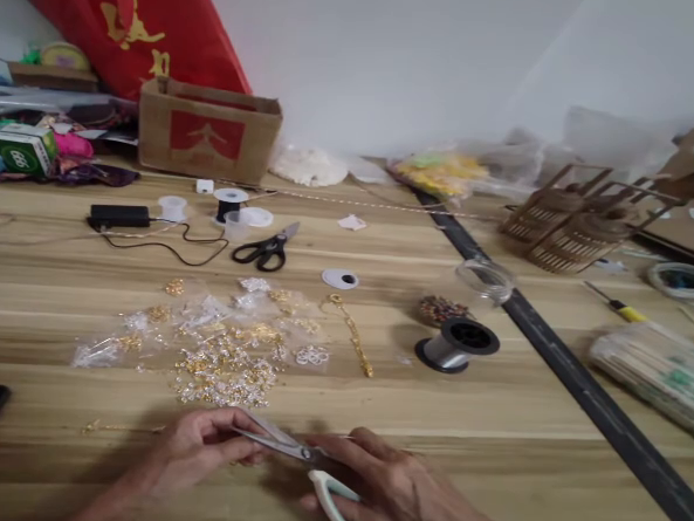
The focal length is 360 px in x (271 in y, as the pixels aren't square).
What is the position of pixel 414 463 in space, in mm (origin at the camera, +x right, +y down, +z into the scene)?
(52, 207, 280)

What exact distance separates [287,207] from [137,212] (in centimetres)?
29.8

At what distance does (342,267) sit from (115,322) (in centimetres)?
36.5

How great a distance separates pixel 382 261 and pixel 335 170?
1.291 feet

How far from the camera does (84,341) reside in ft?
1.128

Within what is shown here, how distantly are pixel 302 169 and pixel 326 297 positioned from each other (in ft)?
1.618

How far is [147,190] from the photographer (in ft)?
2.167

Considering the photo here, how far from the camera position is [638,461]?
0.457 m

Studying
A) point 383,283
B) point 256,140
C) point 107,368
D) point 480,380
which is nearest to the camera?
point 107,368

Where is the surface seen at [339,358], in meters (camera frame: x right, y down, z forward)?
(-0.009, 0.158, 0.442)

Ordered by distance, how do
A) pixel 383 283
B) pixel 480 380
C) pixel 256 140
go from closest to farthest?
pixel 480 380 → pixel 383 283 → pixel 256 140

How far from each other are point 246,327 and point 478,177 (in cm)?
78.2

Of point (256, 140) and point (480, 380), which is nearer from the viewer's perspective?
point (480, 380)

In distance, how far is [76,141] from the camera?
66.6cm

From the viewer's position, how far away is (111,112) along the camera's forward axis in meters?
0.721

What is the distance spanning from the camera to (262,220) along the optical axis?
0.665 meters

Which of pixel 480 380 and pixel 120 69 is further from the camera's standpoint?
pixel 120 69

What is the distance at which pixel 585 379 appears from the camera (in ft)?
1.805

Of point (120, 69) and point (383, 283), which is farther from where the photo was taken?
point (120, 69)

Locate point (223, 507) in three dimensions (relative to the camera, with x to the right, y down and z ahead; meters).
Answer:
(-0.097, 0.274, 0.258)

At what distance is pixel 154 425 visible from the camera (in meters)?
0.295

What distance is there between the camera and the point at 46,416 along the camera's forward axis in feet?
0.859

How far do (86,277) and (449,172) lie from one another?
0.844 m
